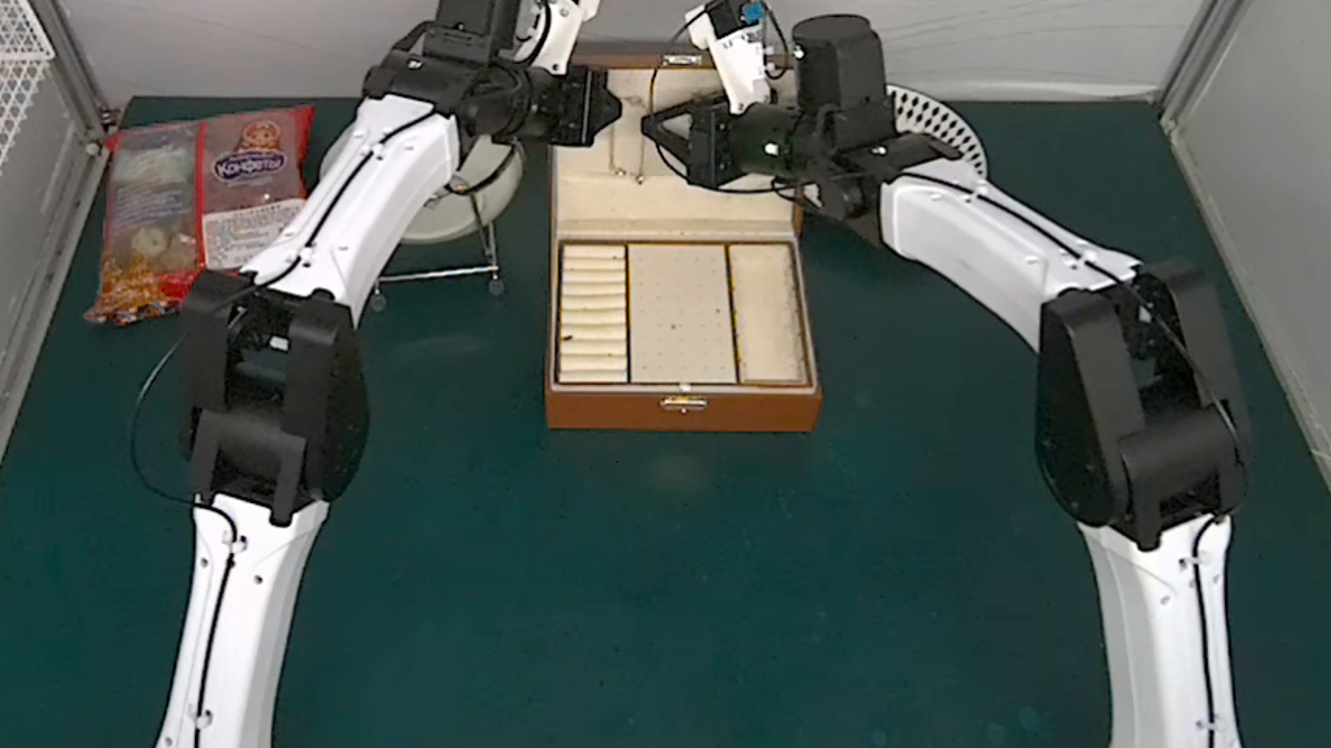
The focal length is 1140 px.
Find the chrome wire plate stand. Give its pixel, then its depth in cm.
(491, 270), 106.8 cm
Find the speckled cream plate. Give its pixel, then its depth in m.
(482, 181), 0.904 m
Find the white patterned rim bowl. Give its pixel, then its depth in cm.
(912, 112), 120.1 cm
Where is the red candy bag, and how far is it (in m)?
(186, 200), 1.095 m
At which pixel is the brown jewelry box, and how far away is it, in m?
(680, 306), 0.999 m
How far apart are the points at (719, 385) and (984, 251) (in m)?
0.33
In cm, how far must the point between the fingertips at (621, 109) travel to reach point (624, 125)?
1.6
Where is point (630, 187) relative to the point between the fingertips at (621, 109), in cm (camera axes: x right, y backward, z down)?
1.0, -5.0, 6.7
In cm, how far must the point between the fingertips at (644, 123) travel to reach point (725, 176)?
10.7
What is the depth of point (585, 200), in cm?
104.8
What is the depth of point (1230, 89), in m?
1.21
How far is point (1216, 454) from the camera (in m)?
0.60
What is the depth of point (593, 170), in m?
1.04
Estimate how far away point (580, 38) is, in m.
0.91
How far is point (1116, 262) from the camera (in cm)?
62.9
